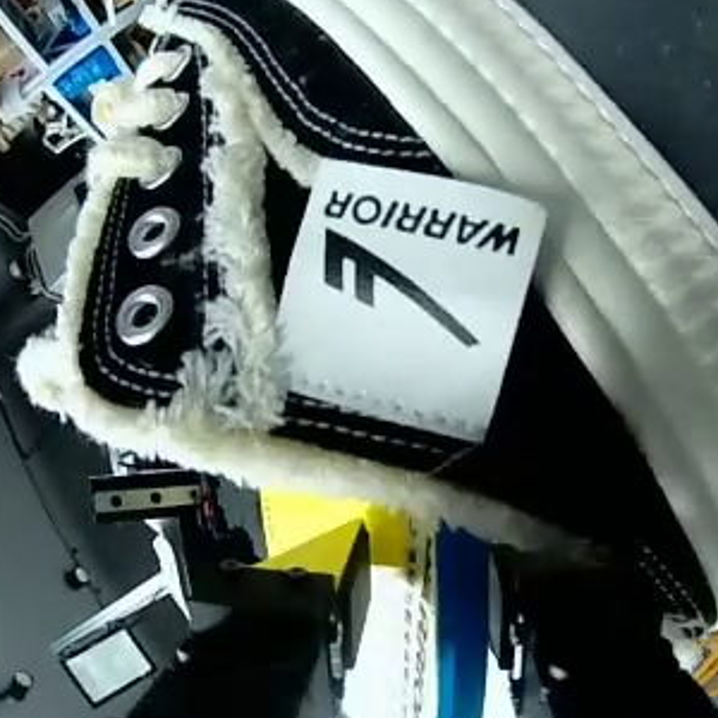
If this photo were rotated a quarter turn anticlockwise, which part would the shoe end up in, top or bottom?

top

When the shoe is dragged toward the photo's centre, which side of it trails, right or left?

right

